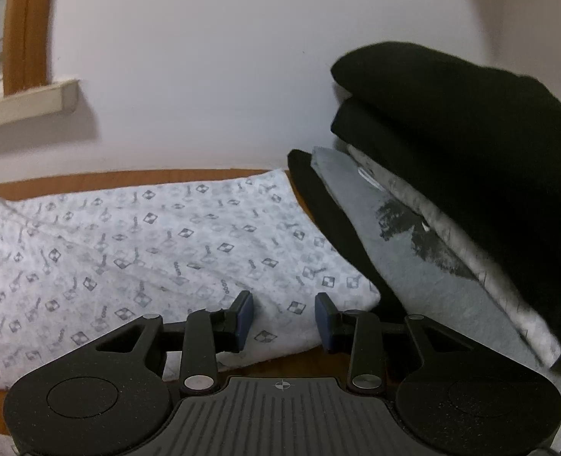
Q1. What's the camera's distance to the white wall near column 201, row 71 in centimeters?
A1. 24.6

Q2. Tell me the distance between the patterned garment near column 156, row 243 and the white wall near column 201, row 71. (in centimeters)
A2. 17.5

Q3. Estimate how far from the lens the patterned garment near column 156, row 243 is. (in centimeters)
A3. 19.1

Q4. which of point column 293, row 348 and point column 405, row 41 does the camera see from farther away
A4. point column 405, row 41

